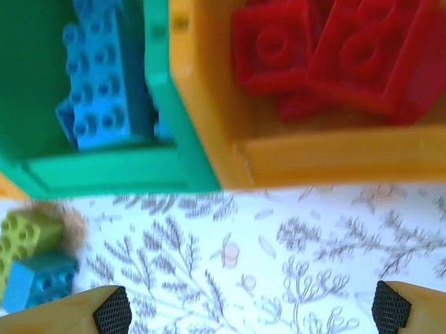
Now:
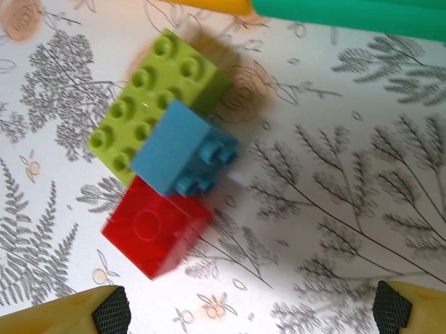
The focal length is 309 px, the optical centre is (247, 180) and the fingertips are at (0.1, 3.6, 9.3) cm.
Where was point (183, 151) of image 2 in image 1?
[24, 290]
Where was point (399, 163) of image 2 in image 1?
[159, 251]
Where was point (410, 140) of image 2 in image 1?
[161, 235]
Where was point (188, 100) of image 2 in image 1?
[30, 252]
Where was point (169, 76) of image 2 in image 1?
[16, 240]
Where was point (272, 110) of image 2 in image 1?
[89, 236]
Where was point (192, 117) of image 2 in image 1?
[23, 269]
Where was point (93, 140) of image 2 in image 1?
out of view
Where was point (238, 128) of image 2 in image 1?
[75, 253]
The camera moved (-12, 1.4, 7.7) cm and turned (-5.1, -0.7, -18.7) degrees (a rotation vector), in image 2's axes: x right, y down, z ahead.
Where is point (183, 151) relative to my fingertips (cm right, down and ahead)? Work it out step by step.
Match in image 1: (24, 290)
Lens distortion: small
Corrected for the turn = (24, 290) rotated by (5.1, 0.7, 18.7) degrees = (15, 186)
Disparity in x = 15 - 183 = -168 px
Pixels from centre = 15 - 247 = -232 px
Depth = (focal length × move right - pixels from centre × move ahead) / disparity = (309 × (-12) - (-232) × 7.7) / (-168) = (-3708 - (-1786.4)) / (-168) = -1921.6 / (-168) = 11.4 cm
Right of the camera = (x - centre x) × depth / focal length = (183 - 247) × 11.4 / 309 = -2.4 cm
Down from the camera = (y - centre y) × depth / focal length = (151 - 180) × 11.4 / 309 = -1.1 cm
Offset = (right, down, depth) - fingertips = (-2.4, -1.1, 11.4) - (0.1, 3.6, 9.3) = (-2.5, -4.7, 2.1) cm
Between the fingers? no
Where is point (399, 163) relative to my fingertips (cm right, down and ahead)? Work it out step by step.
Match in image 1: (159, 251)
Lens distortion: small
Corrected for the turn = (159, 251) rotated by (5.1, 0.7, 18.7) degrees = (151, 192)
Disparity in x = 151 - 399 = -248 px
Pixels from centre = 151 - 247 = -96 px
Depth = (focal length × move right - pixels from centre × move ahead) / disparity = (309 × (-12) - (-96) × 7.7) / (-248) = (-3708 - (-739.2)) / (-248) = -2968.8 / (-248) = 12.0 cm
Right of the camera = (x - centre x) × depth / focal length = (399 - 247) × 12.0 / 309 = 5.9 cm
Down from the camera = (y - centre y) × depth / focal length = (163 - 180) × 12.0 / 309 = -0.7 cm
Offset = (right, down, depth) - fingertips = (5.9, -0.7, 12.0) - (0.1, 3.6, 9.3) = (5.8, -4.3, 2.7) cm
Between the fingers? no
